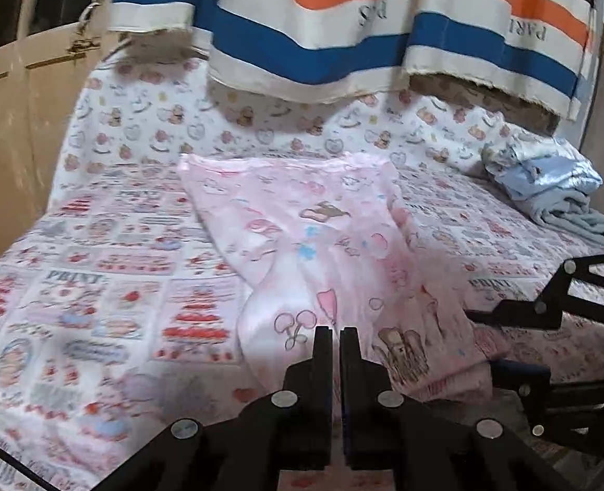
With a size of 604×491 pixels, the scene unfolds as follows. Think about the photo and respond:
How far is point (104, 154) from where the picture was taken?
0.524 meters

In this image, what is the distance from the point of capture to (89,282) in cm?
19.6

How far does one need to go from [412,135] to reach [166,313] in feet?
1.786

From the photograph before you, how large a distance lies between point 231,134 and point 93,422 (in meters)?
0.516

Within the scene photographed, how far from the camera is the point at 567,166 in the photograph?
406 mm

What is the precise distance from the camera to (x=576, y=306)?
0.387 feet

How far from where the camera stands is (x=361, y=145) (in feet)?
1.886

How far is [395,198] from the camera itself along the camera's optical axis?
1.157ft

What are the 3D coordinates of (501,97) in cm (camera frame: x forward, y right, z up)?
(63.7, 49.8, 38.5)

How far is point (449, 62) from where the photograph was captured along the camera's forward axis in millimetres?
450

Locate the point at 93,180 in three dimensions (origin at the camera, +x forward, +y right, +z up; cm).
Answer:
(35.3, -27.8, 8.6)

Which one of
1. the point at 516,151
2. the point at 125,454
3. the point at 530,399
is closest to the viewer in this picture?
the point at 125,454

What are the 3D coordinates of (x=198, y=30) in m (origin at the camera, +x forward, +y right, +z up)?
(0.458, -0.193, 0.383)

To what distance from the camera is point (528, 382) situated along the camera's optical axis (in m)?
0.128

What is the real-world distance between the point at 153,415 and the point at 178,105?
1.715ft

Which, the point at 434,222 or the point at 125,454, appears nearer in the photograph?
the point at 125,454

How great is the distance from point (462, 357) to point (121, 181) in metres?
0.408

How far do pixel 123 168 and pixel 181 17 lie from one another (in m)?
0.239

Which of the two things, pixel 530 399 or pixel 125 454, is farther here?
pixel 530 399

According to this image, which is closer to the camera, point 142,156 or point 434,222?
point 434,222

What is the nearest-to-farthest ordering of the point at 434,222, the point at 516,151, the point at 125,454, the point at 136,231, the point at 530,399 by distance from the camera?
the point at 125,454 < the point at 530,399 < the point at 136,231 < the point at 434,222 < the point at 516,151

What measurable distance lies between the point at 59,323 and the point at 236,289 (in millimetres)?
125

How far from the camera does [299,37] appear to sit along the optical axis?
404 millimetres
